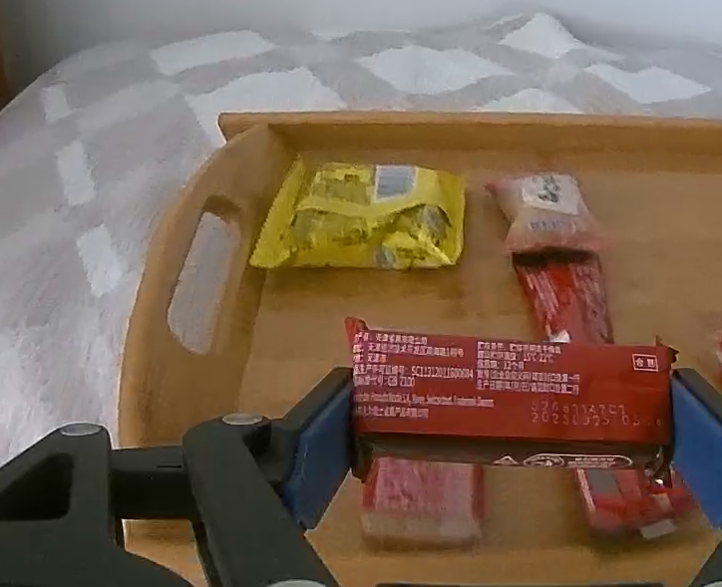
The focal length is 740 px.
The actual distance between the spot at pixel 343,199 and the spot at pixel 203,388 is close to 10.6 centimeters.
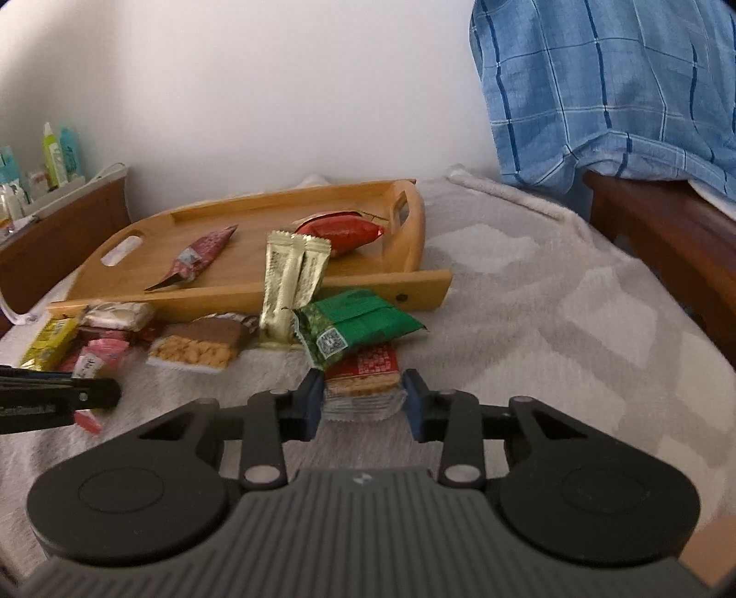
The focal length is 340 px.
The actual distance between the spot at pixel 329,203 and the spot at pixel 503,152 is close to 33.8 centimeters.
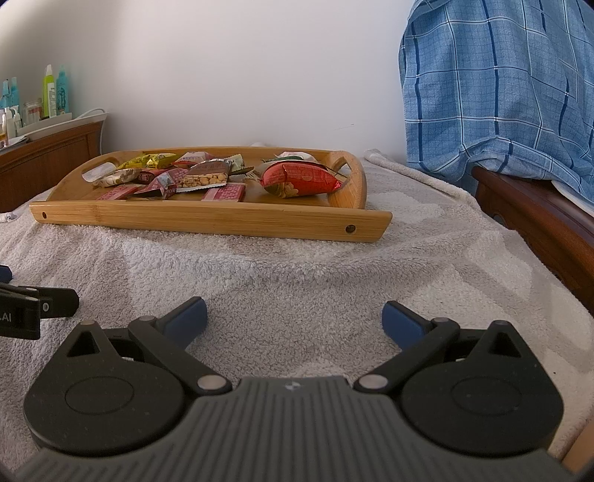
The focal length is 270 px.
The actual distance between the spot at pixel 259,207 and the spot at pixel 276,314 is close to 8.3 centimeters.
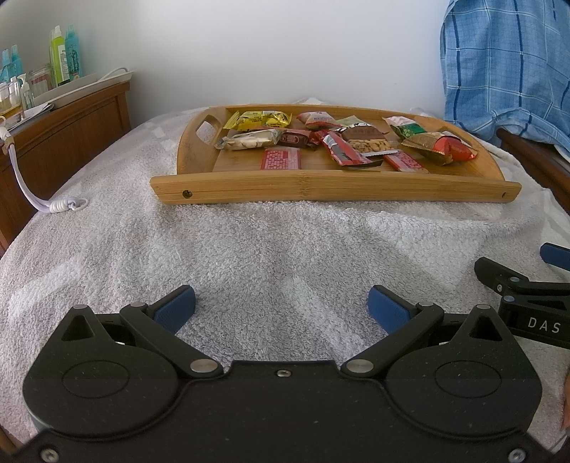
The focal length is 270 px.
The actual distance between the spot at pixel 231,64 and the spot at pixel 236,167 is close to 46.6 centimeters.
